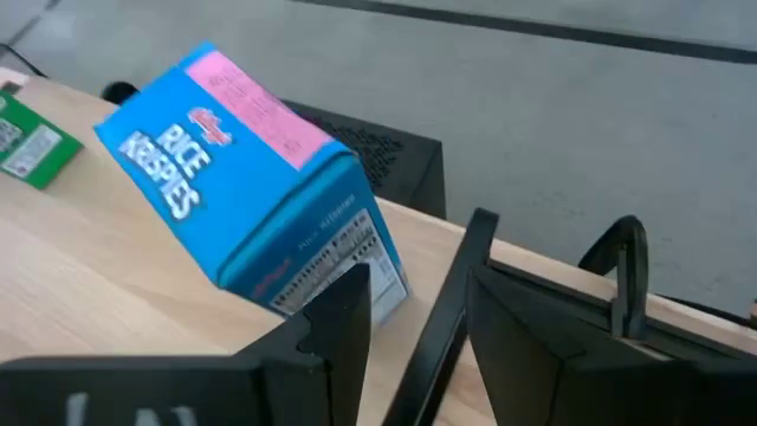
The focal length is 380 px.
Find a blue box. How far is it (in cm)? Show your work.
Location: (250, 178)
Opposite edges: (194, 258), (340, 142)
Size in the image = √((340 − 194)² + (258 − 142)²) = 186 px
Actual size ≈ 4.5 cm
Distance = focal length × actual size ÷ size in the image = 380 × 4.5 ÷ 186 = 9.2 cm
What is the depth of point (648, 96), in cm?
135.1
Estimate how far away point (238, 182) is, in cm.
9.2
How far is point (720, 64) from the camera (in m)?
1.36
